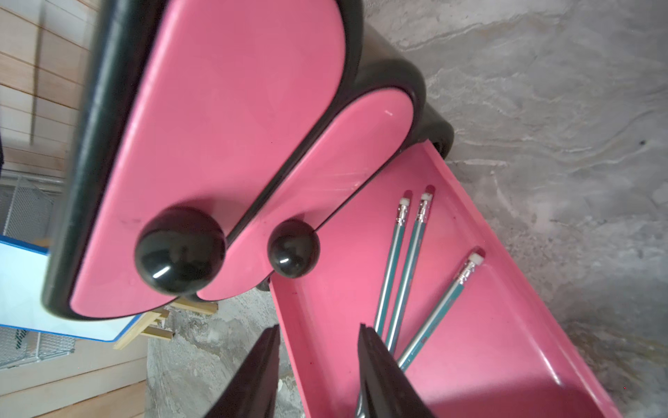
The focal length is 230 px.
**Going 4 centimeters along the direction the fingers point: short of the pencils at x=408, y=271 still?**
yes

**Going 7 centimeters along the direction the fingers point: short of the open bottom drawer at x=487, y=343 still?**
no

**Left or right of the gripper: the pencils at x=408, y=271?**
right

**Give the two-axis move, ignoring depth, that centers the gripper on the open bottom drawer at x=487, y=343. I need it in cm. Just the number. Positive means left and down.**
[-9.9, +4.3]

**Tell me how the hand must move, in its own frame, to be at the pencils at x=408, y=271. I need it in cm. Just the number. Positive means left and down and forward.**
[-6.3, +2.8, +7.1]

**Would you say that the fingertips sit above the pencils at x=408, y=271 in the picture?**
no

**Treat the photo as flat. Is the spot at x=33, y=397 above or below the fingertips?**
below

